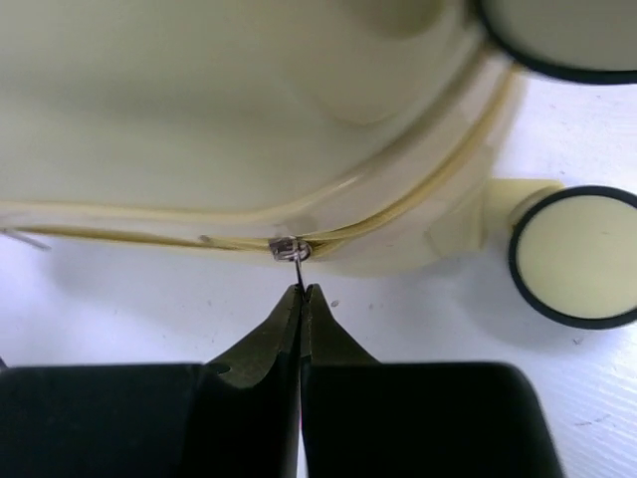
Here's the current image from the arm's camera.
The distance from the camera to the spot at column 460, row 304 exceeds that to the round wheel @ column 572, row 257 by 6 cm.
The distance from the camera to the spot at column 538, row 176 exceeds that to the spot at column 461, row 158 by 9 cm.
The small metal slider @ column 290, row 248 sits 14 cm from the camera.
